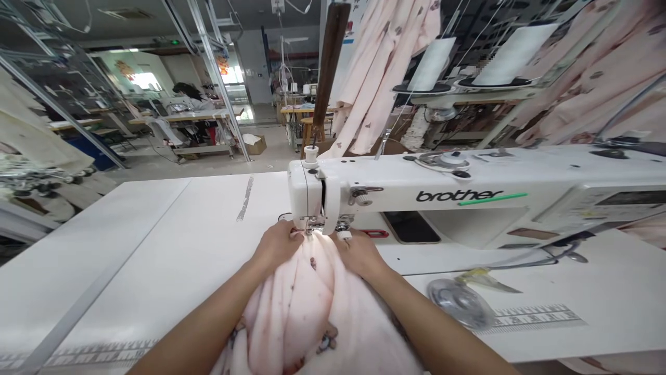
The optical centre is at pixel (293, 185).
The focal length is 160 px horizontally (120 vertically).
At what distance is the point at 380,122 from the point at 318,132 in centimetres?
81.6

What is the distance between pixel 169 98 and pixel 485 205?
2.638 metres

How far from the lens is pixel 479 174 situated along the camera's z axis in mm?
172

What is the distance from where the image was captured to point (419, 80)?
1.135 ft

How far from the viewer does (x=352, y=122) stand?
79.1 centimetres

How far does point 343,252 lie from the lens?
10.00 inches

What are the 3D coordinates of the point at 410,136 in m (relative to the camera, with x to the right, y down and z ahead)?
(1.601, -0.890, 2.218)

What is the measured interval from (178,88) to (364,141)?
8.121 ft

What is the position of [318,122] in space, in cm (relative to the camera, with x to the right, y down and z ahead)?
(2.4, -7.8, 15.2)

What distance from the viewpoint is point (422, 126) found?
2147mm

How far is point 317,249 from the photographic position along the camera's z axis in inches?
11.95

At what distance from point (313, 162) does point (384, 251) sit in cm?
27.2

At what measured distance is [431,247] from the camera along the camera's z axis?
300 mm

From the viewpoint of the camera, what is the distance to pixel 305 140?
6.214ft

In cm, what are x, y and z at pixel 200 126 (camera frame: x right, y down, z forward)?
(-161.6, -135.7, 283.9)

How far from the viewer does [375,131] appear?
2.677 feet
